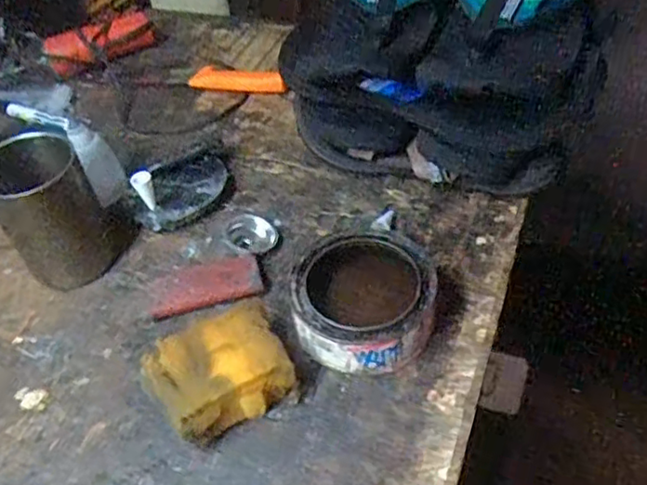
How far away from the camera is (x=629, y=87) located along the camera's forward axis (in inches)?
18.61

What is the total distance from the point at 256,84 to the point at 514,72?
310 millimetres

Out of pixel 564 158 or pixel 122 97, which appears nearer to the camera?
pixel 564 158

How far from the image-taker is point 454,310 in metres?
0.492

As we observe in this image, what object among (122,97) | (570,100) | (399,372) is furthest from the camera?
(122,97)

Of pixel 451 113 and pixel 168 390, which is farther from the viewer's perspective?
pixel 451 113

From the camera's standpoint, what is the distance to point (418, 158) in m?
0.554

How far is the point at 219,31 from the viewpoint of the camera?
2.673 ft

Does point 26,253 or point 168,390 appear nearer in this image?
point 168,390

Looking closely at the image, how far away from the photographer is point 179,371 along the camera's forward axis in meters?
0.426

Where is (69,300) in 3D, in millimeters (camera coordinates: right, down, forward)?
(-213, 49, 536)

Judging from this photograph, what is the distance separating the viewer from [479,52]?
523 mm

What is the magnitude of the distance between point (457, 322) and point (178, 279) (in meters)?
0.224

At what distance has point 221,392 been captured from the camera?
40.9 cm

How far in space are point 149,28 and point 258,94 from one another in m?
0.194

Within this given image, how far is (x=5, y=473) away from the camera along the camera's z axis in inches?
17.10

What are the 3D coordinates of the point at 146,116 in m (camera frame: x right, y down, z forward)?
(-0.195, -0.139, 0.706)

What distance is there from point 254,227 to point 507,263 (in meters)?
0.217

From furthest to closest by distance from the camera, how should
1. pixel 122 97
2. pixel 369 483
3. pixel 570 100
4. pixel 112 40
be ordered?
pixel 112 40 → pixel 122 97 → pixel 570 100 → pixel 369 483

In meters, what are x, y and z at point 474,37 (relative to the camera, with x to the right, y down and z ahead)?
(0.124, -0.168, 0.525)

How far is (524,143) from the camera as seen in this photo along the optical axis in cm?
53.7

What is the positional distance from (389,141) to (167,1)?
49.5cm

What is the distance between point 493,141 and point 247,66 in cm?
34.4
